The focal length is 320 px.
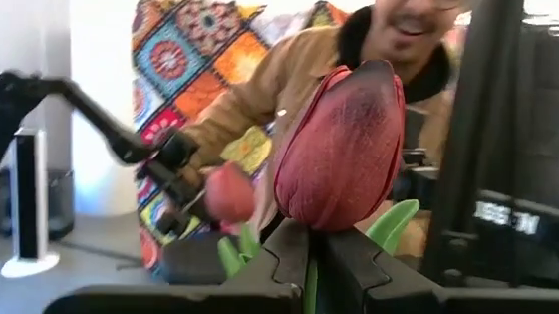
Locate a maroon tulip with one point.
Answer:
[341, 144]

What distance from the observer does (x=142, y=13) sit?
5.787ft

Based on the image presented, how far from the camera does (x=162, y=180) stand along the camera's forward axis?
30.86 inches

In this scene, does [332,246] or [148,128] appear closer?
[332,246]

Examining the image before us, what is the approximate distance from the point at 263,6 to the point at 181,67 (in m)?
0.570

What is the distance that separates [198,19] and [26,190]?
155.9 cm

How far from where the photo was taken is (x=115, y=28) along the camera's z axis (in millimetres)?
2703

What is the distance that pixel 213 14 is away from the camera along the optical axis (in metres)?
1.794

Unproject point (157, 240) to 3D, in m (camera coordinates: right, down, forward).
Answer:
(-0.762, 0.526, 2.021)

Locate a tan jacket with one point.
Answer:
(291, 80)

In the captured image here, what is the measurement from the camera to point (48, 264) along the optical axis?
2.191 meters

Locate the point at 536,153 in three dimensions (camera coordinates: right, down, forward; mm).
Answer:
(1298, -20, 1594)

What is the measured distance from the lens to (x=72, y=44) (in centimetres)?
272.6

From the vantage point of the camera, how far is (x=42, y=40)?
9.071ft

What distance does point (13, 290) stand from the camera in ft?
6.176

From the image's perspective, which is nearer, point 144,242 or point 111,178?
point 144,242

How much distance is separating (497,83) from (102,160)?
328.4cm

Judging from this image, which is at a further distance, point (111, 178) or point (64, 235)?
point (111, 178)

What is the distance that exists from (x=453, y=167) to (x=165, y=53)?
1.855m
